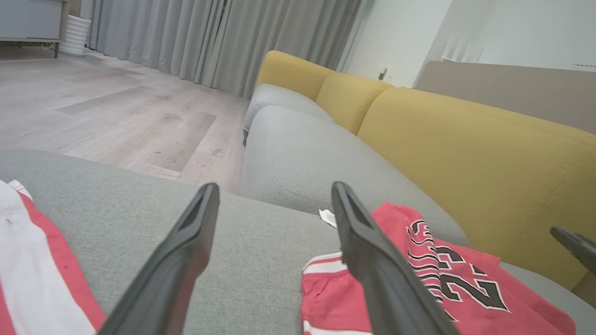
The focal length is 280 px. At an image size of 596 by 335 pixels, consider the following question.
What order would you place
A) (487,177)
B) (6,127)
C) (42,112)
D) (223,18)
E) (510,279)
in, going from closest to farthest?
(510,279)
(487,177)
(6,127)
(42,112)
(223,18)

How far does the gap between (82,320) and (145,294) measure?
16.8 centimetres

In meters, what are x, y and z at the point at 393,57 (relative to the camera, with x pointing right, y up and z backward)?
(0.730, 0.855, -2.247)

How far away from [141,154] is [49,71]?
4.510 ft

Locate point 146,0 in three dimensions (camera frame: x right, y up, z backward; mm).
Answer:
(-1713, 1898, -3014)

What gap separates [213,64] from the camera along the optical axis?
3335 mm

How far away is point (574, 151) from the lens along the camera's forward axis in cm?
66.9

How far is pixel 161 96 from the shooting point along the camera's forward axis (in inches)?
87.56

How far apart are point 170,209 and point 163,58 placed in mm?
3524

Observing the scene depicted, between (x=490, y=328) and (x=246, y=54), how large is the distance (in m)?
3.527

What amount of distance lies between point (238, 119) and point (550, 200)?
6.918ft

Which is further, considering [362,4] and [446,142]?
[362,4]

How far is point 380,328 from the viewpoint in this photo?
0.067 metres

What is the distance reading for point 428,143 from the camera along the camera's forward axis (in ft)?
3.597

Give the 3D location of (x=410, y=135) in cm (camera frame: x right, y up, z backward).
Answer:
(46.7, 13.5, -121.9)

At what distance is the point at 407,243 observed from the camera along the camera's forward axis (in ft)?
1.161

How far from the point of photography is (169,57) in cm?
325.1

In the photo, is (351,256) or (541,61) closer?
(351,256)

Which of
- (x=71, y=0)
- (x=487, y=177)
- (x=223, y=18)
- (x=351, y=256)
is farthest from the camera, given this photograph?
(x=223, y=18)

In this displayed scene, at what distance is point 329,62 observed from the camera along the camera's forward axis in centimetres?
355.2

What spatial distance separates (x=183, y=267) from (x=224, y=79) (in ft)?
11.979

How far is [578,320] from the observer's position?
1.452 feet

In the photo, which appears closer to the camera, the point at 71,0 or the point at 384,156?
the point at 384,156
